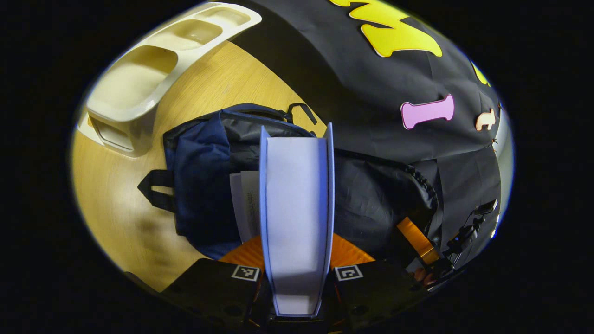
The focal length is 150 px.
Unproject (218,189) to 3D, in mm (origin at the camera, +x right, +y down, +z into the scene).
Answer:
(-113, 34, 188)

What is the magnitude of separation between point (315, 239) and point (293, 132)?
7.71 inches

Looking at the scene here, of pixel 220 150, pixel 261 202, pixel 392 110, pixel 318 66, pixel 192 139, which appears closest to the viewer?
pixel 261 202

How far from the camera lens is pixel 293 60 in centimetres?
32.5

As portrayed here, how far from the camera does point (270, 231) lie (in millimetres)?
87

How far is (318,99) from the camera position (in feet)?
1.591

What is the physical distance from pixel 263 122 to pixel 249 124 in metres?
0.022

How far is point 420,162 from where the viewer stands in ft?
1.900

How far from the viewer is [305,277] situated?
0.266ft

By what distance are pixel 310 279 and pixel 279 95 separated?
1.536 ft

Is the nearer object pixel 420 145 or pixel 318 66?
pixel 318 66

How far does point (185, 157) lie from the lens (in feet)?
0.480

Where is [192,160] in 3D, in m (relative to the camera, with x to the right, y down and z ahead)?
(-0.135, -0.012, 0.156)

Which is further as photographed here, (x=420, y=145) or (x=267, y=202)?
(x=420, y=145)

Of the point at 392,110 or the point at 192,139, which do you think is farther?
the point at 392,110

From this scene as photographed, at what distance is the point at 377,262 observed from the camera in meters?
0.064

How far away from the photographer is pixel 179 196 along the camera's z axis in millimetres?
137

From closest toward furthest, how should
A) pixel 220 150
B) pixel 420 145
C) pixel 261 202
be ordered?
pixel 261 202
pixel 220 150
pixel 420 145

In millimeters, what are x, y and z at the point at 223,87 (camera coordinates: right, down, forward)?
(-151, -191, 233)

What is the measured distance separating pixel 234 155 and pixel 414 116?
23.76 inches

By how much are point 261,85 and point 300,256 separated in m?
0.421

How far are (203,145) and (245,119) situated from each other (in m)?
0.076

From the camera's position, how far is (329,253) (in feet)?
0.261
